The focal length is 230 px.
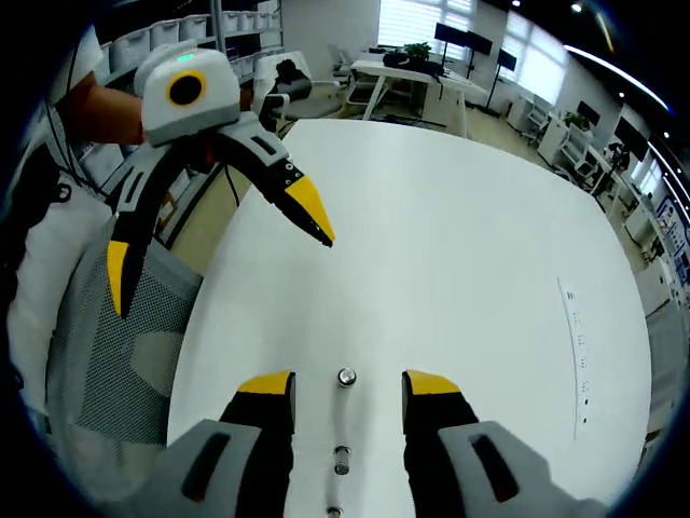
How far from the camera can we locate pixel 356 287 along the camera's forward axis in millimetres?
272

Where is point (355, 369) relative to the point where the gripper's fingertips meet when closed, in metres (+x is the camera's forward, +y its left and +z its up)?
(0.095, -0.002, -0.045)

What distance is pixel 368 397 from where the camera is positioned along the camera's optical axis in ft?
0.670

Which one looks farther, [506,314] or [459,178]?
[459,178]

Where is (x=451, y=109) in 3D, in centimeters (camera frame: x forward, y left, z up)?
(200.8, -120.1, 186.0)

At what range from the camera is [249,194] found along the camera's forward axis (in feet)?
1.189

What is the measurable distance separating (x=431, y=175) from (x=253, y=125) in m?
0.358

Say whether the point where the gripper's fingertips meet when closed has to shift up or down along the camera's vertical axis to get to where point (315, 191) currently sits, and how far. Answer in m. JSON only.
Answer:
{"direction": "up", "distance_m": 0.112}

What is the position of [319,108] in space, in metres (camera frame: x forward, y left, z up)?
(1.495, 0.239, 1.276)

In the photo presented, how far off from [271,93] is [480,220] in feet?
5.992

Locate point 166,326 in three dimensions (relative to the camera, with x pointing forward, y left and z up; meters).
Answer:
(0.232, 0.253, -0.082)

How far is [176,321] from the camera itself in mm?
246

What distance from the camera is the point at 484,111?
9.926ft

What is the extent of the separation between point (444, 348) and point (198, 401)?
29.3 centimetres

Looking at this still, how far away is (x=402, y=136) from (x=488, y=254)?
36.9 cm

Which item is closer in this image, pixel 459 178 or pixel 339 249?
pixel 339 249

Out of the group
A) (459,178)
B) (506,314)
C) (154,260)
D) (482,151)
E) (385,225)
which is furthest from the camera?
(482,151)

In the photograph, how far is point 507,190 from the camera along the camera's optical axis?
40.2 centimetres

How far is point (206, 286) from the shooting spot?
10.47 inches

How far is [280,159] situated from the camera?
0.143 meters

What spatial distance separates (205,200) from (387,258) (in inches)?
68.42

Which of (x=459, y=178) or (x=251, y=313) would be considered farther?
(x=459, y=178)

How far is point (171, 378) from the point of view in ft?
0.727

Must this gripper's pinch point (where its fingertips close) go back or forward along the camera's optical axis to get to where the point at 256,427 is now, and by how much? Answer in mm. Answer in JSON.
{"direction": "back", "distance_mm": 67}

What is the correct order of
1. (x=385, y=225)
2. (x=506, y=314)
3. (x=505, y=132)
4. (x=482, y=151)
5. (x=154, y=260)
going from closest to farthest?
(x=154, y=260) < (x=506, y=314) < (x=385, y=225) < (x=482, y=151) < (x=505, y=132)

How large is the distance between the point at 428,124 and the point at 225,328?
289.8cm

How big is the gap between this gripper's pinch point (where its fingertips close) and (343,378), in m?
0.047
